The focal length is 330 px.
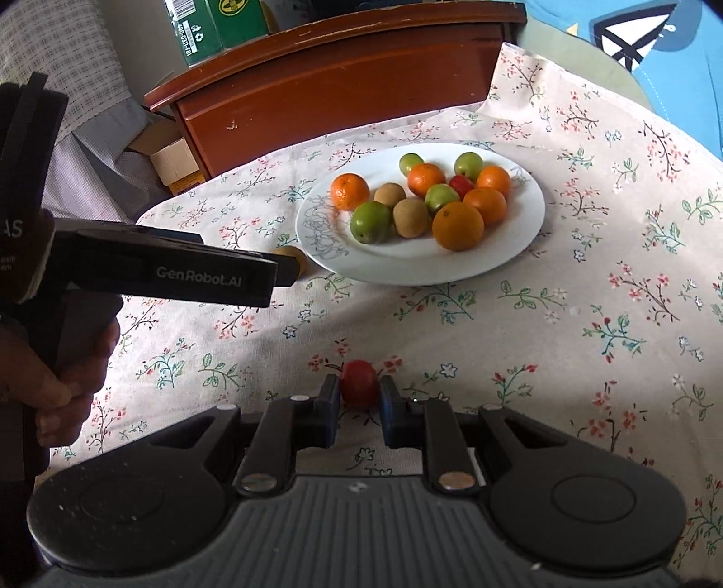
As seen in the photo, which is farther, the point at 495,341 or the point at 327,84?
the point at 327,84

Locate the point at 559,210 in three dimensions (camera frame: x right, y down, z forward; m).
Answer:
(0.164, -0.070, 0.239)

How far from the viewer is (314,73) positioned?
34.6 centimetres

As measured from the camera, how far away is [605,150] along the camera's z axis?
0.24 meters

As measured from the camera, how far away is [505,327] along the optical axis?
0.18 metres

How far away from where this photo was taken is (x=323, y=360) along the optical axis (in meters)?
0.20

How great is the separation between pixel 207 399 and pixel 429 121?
0.41m

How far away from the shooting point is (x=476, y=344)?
0.18 m

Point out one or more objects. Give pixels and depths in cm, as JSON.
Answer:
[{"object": "plate", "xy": [491, 248], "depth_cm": 21.2}, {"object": "small red fruit", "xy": [360, 389], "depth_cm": 14.0}, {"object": "floral cloth", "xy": [519, 317], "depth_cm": 18.4}]

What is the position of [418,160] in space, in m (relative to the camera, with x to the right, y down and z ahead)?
(0.052, -0.124, 0.292)

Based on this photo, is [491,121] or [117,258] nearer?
[117,258]

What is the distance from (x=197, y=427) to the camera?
0.07m

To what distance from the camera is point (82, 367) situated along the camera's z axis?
11.7 cm

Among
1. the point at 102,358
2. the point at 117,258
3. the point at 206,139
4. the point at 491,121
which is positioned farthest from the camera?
the point at 206,139

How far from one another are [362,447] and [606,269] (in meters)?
0.20

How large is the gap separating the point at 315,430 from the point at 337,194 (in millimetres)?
222

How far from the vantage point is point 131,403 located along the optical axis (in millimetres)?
201

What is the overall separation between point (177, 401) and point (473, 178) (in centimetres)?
28.9
